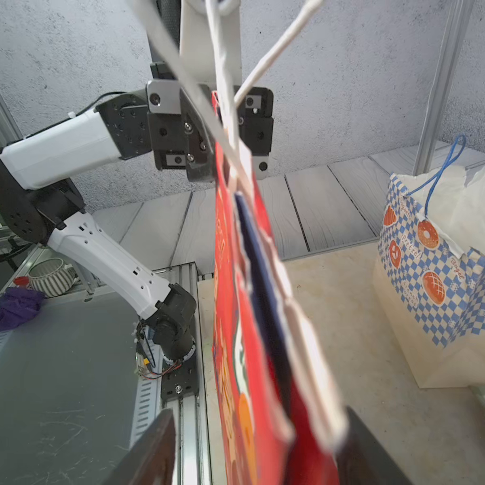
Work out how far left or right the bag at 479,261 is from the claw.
Approximately 0.267m right.
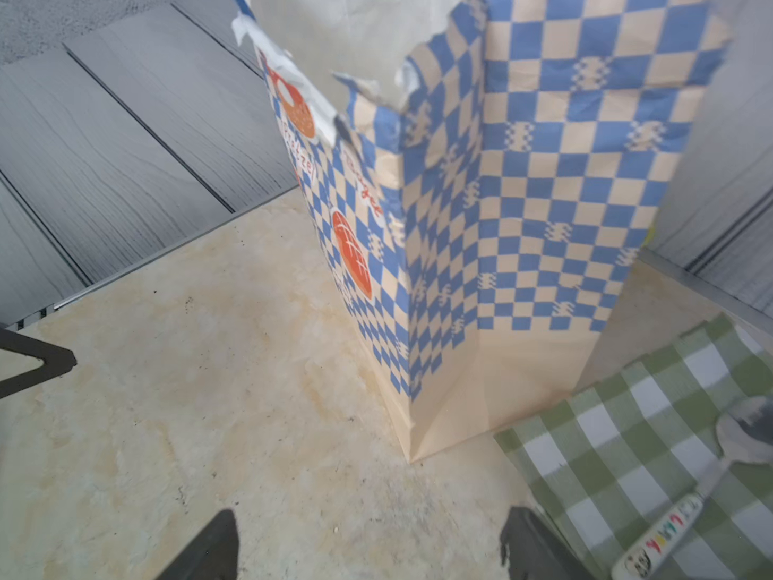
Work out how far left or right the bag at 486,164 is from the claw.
Approximately 0.046m right.
